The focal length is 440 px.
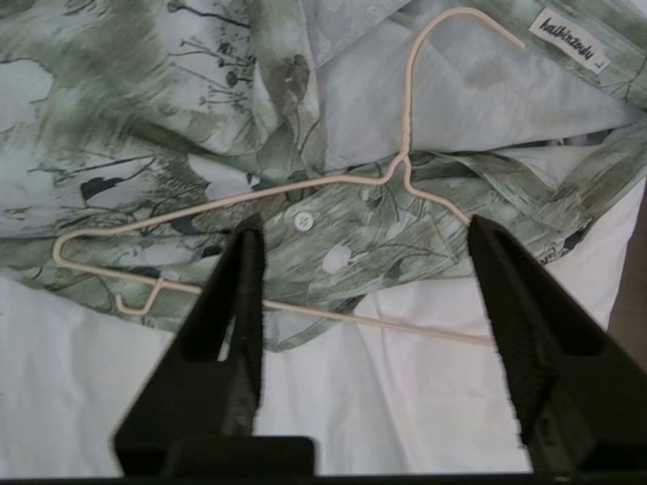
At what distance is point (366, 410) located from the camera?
342mm

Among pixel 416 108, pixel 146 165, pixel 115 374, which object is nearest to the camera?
pixel 146 165

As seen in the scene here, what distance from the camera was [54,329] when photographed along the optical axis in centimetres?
31.8

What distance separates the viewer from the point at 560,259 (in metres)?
0.322

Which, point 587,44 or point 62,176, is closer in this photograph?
point 62,176

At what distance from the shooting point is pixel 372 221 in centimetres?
28.0

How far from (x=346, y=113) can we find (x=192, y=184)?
0.102m

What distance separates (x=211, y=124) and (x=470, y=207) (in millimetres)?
171

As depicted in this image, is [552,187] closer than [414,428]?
Yes

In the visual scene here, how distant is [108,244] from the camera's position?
281 millimetres

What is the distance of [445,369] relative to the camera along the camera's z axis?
334 mm

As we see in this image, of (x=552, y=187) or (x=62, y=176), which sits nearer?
(x=62, y=176)

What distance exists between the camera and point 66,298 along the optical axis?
30.6 cm

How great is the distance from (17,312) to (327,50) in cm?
27.8

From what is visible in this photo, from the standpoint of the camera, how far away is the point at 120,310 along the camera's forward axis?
1.018 ft

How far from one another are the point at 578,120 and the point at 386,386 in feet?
0.763

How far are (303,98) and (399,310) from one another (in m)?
0.164

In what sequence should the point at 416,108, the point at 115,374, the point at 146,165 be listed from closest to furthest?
the point at 146,165 → the point at 416,108 → the point at 115,374

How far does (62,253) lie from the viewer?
284 mm

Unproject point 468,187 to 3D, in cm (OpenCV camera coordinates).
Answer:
(9.5, -3.6, 28.4)

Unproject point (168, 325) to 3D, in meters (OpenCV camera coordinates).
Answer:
(-0.113, 0.061, 0.321)

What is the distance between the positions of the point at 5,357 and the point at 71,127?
19.9cm

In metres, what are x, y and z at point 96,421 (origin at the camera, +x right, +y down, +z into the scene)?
(-0.174, 0.137, 0.337)
